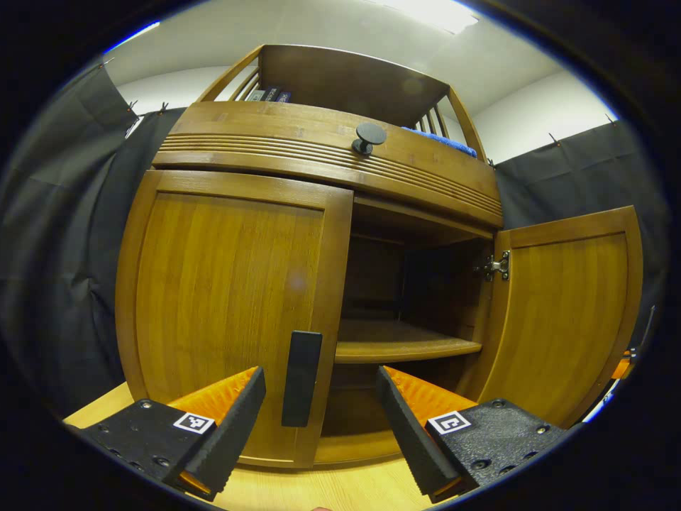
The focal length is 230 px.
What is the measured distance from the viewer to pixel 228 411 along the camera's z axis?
0.075 metres

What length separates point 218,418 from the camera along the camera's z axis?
67 millimetres

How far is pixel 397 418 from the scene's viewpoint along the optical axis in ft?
0.286

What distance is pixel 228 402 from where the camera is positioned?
8.3 centimetres

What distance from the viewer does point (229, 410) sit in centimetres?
7.6

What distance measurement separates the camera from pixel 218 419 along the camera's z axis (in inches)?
2.59

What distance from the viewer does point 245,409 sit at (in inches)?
3.47

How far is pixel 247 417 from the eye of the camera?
0.087 metres

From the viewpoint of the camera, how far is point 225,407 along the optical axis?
7.8 cm
